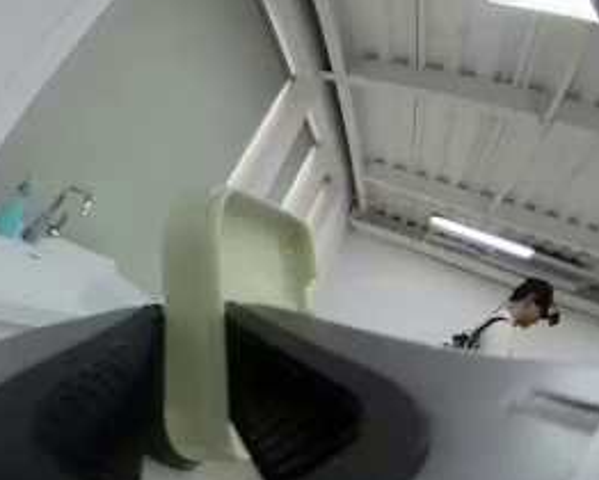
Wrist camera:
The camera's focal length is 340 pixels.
What's the z-distance of point (318, 117) from the camera? 2.86 m
What's the z-distance of point (277, 195) from the camera? 3.04 m
What's the z-distance of point (382, 28) from the camera? 2.07 m
What's the z-distance of point (142, 65) from the camera? 1.20 m
What's the z-distance of point (152, 145) from the camera? 1.46 m
What's the z-distance of point (398, 225) from the camera? 5.05 m
Is the camera more than 1.3 m away from point (325, 138)? True or false? true
Give me the direct distance from point (152, 145) to point (318, 117). 1.75 m
